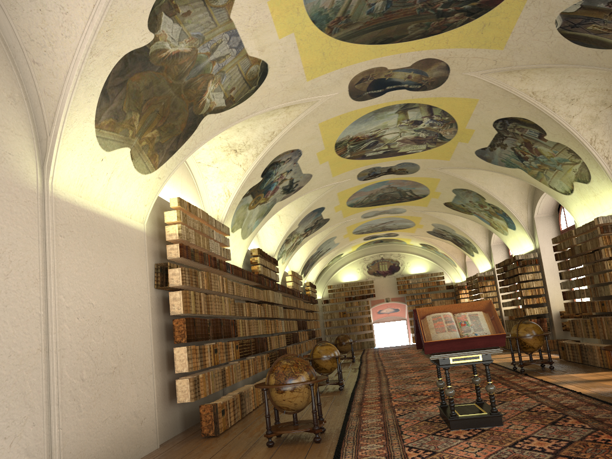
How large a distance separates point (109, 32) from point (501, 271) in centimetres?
2078

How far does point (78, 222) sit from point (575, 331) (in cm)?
1458

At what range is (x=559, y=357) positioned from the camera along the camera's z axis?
17658mm

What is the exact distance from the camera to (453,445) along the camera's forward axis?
24.0 ft

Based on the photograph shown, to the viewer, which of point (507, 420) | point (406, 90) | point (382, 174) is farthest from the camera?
point (382, 174)

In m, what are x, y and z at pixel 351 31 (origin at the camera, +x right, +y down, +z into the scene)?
(0.88, -4.06, 10.32)

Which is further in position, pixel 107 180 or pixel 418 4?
pixel 418 4

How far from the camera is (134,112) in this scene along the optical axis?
8601 millimetres

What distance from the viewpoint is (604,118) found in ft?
43.6

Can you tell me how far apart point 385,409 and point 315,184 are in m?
10.1

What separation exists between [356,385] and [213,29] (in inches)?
431

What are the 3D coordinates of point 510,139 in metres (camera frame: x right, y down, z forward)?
(6.06, -2.98, 15.69)

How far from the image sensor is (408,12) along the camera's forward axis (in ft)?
32.9

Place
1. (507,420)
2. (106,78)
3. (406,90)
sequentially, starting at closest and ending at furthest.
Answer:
(106,78) < (507,420) < (406,90)

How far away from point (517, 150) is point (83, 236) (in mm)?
13111

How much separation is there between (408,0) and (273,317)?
1270cm

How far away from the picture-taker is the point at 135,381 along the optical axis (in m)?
9.12

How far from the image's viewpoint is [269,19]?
9047 millimetres

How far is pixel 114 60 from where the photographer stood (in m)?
7.47

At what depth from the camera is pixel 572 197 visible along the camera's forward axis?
16.3 meters

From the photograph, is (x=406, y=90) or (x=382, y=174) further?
(x=382, y=174)

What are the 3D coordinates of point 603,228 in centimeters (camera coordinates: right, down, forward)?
(754, -31, 1343)
